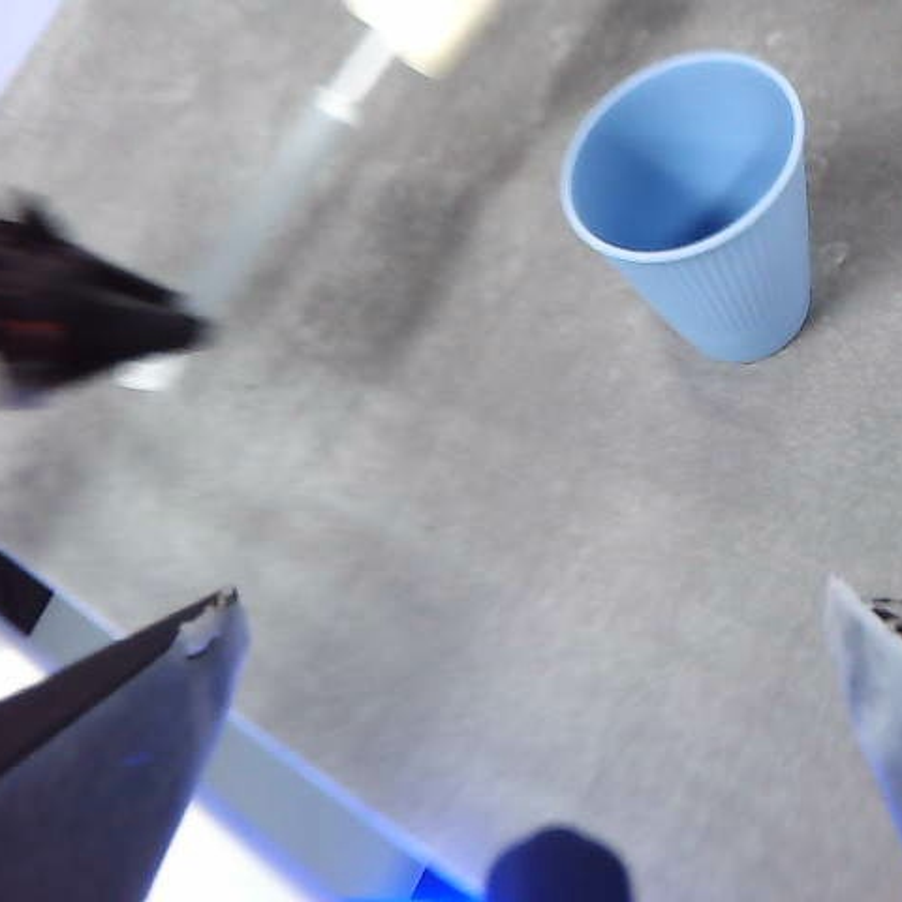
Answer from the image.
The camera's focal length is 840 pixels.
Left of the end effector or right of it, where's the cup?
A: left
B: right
B: right
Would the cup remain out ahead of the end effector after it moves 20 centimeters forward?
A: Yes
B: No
A: Yes
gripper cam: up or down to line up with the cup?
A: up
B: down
A: up
